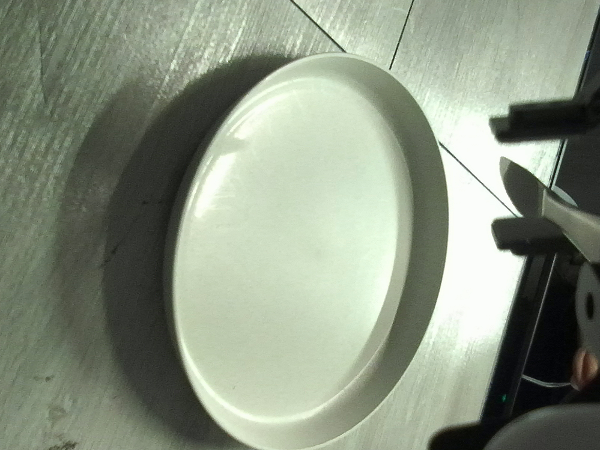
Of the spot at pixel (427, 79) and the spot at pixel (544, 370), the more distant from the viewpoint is the spot at pixel (544, 370).
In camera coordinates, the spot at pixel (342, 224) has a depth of 45.7 centimetres.
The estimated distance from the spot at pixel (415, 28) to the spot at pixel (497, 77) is 13.7 centimetres.
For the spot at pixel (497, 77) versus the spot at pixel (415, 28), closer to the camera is the spot at pixel (415, 28).
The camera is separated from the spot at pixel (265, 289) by 41.2 centimetres.
